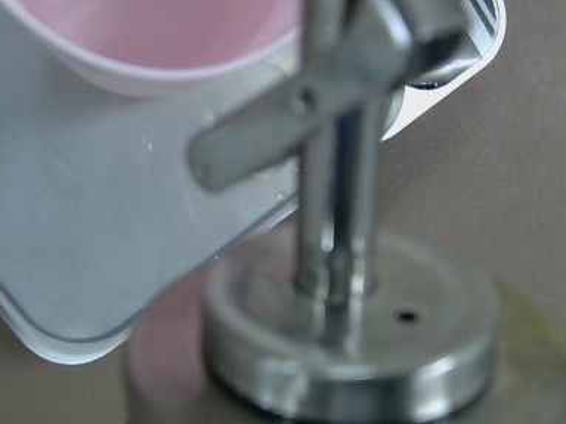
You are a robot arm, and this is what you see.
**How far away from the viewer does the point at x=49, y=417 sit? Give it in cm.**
roughly 23.8 centimetres

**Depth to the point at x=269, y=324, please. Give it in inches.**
roughly 4.3 inches

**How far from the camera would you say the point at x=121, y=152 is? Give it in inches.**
roughly 8.1 inches

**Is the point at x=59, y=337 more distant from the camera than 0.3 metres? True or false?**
false

